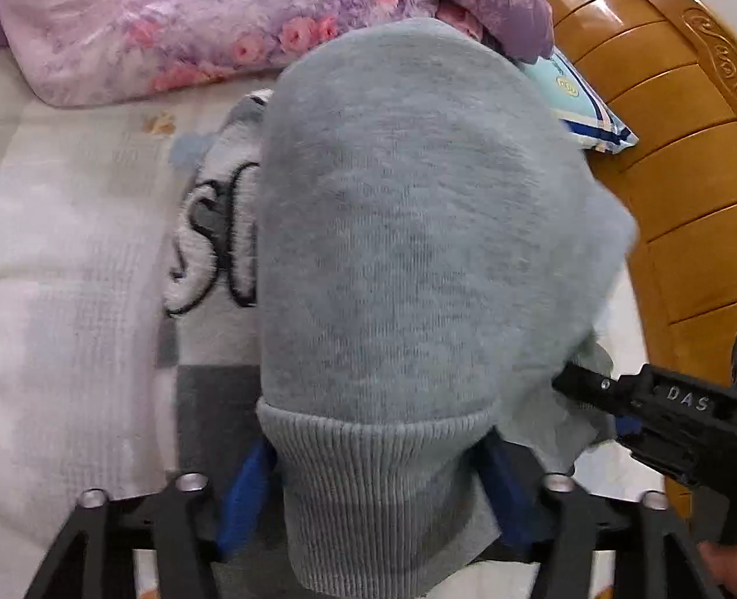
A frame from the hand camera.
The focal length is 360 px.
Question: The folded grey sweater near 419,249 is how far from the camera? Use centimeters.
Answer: I'd say 9.4 centimeters.

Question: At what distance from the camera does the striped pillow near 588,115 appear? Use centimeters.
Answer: The depth is 59.3 centimeters.

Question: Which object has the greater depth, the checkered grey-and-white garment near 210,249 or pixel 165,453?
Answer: Pixel 165,453 lies farther out.

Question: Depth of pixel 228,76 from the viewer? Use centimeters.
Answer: Its depth is about 33.5 centimeters.

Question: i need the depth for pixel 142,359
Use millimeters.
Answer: It's about 244 millimeters away.

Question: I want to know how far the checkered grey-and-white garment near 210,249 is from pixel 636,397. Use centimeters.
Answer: roughly 21.7 centimeters

